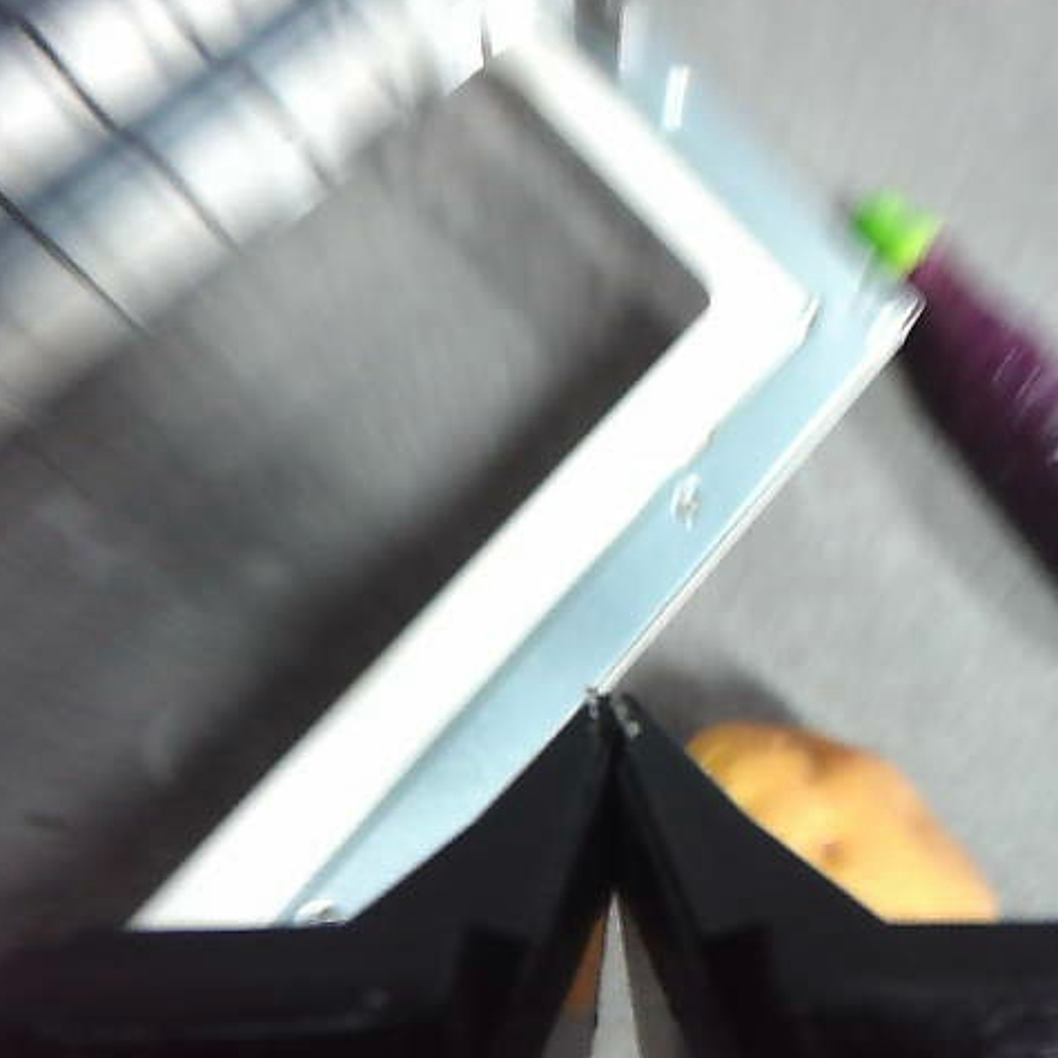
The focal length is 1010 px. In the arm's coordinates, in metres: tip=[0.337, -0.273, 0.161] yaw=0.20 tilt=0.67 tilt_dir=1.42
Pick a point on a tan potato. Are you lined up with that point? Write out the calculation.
Tan potato: pixel (834, 802)
Going straight down, the gripper lands at: (489, 783)
Error right in the picture ≈ 0.081 m
Error up in the picture ≈ -0.004 m
Picture right, in the arm's axes = (cos(yaw), sin(yaw)) = (cos(0.20), sin(0.20)) = (0.980, 0.199)
Picture up, in the arm's axes = (-sin(yaw), cos(yaw)) = (-0.199, 0.980)
Move = error right × picture right + error up × picture up = 0.081 × (0.980, 0.199) + (-0.004) × (-0.199, 0.980) = (0.080, 0.012) m
Goal = tip + move = (0.337, -0.273) + (0.080, 0.012) = (0.417, -0.261) m
Distance to move = √(0.080² + 0.012²) = 0.081 m
Lined up (within 0.02 m)? 0.081 ≥ 0.02, so no
